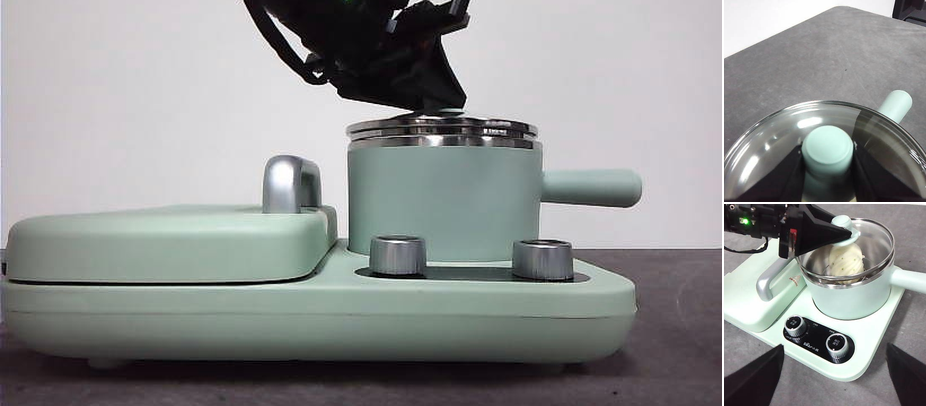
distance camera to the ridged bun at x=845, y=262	31.4 centimeters.
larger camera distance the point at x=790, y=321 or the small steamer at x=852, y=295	The point at x=790, y=321.
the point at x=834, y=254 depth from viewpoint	32.8 centimeters.
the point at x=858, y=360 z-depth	28.1 centimeters.
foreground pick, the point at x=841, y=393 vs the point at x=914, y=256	The point at x=841, y=393.
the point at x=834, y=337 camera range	29.2 centimeters.
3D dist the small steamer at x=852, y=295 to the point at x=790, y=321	11.9 centimeters.
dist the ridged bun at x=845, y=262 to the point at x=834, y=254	2.8 centimeters.
